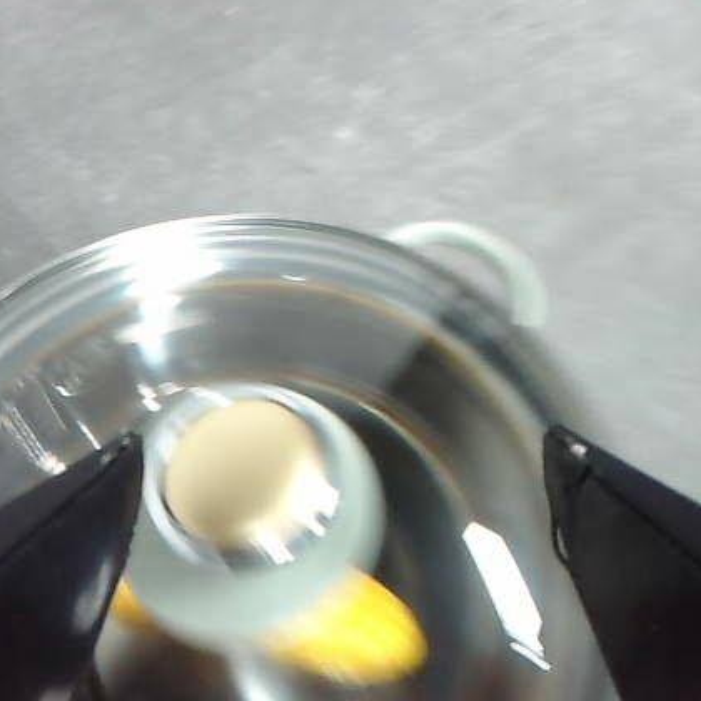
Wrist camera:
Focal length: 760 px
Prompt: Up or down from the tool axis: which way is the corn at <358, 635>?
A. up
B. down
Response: B.

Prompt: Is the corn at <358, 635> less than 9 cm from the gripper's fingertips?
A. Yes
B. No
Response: B.

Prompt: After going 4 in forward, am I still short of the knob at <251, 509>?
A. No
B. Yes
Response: A.

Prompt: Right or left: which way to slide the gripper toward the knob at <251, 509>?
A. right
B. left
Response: B.

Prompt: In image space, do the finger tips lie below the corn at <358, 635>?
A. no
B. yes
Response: A.

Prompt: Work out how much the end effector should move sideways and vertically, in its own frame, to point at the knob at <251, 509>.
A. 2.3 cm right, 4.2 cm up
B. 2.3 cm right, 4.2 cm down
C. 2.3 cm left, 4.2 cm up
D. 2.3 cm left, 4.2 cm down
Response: D.

